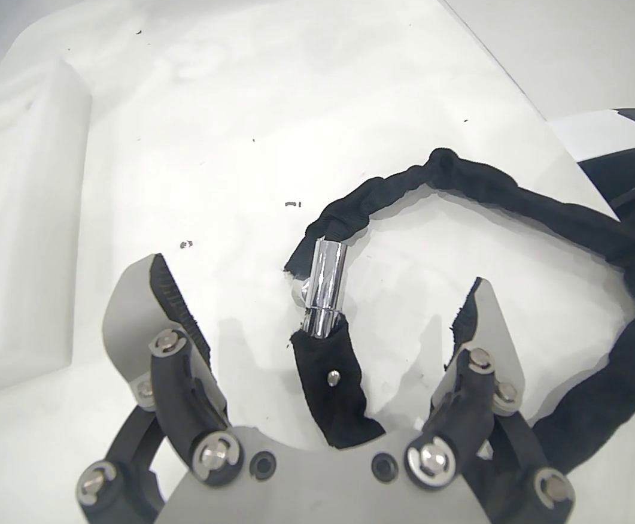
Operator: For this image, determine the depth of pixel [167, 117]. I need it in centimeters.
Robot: 26.9 cm
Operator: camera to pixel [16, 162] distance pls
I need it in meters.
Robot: 0.210 m
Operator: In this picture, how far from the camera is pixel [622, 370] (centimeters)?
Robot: 12.3 cm
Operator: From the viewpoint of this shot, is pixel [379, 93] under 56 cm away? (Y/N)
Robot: Y
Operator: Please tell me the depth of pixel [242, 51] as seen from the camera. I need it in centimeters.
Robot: 30.2 cm
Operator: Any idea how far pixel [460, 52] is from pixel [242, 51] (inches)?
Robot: 8.7 in
